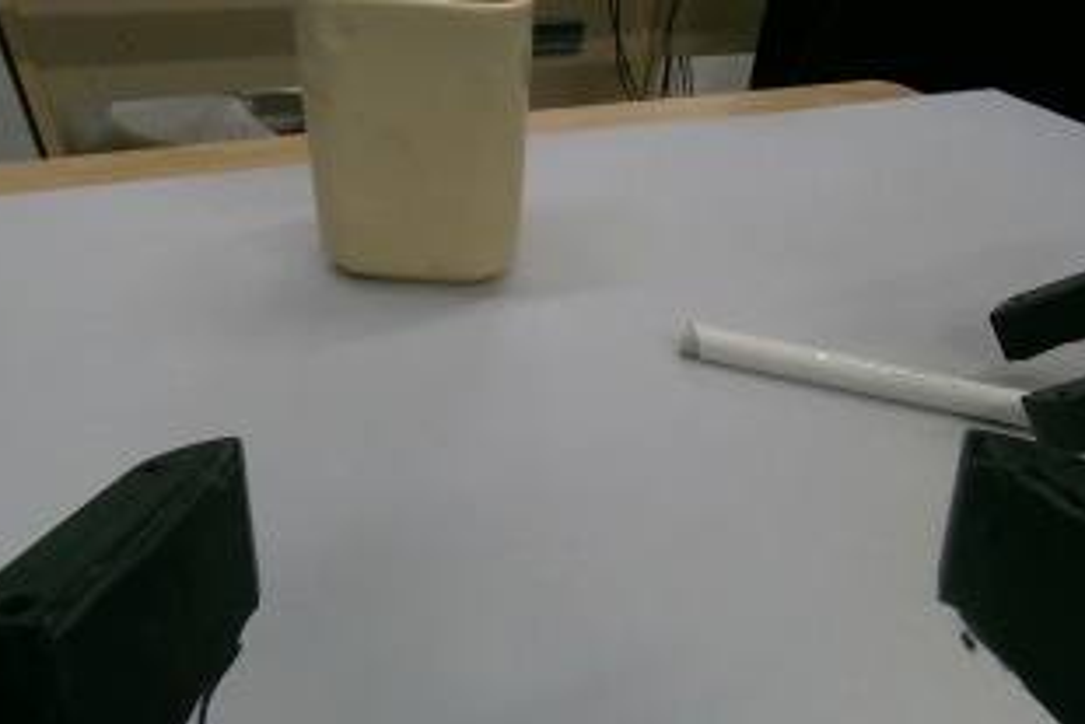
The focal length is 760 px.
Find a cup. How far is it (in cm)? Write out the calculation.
Position in the image: (411, 64)
Endpoints: (309, 141), (523, 141)
Size in pixels = 523 - 309 = 214 px
Real size ≈ 7.9 cm
Depth = focal length · real size / size in pixels = 760 · 7.9 / 214 = 28.1 cm
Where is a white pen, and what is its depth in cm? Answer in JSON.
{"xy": [757, 355], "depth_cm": 29.1}
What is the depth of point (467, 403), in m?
0.269
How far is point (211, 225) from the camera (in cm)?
35.5
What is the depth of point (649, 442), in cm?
25.9
